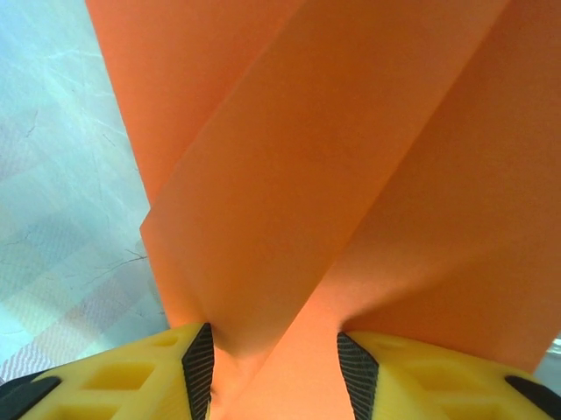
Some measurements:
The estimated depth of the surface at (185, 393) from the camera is 2.6 inches.
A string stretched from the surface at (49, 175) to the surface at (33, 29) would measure 2.0 inches.
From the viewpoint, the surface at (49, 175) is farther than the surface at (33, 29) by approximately 1.4 inches.
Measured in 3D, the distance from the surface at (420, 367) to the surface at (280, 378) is 2.0 inches.
